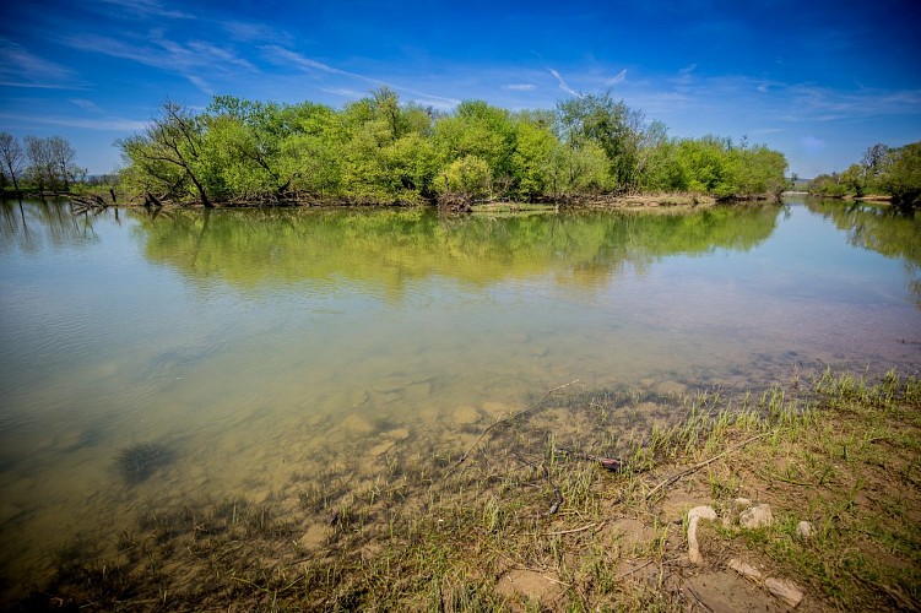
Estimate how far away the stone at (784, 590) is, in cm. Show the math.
Endpoints: (765, 578), (801, 601)
Actual size ≈ 35.3 cm
Size in the image = √((801 - 765)² + (601 - 578)²) = 43 px
Focal length ≈ 390 px
Depth = focal length × actual size / size in the image = 390 × 35.3 / 43 = 320.2 cm
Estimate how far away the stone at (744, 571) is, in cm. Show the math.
Endpoints: (728, 561), (763, 579)
Actual size ≈ 34.7 cm
Size in the image = √((763 - 728)² + (579 - 561)²) = 39 px
Depth = focal length × actual size / size in the image = 390 × 34.7 / 39 = 347.0 cm
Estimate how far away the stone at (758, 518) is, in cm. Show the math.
Endpoints: (739, 518), (773, 518)
Actual size ≈ 34.8 cm
Size in the image = 773 - 739 = 34 px
Depth = focal length × actual size / size in the image = 390 × 34.8 / 34 = 399.2 cm
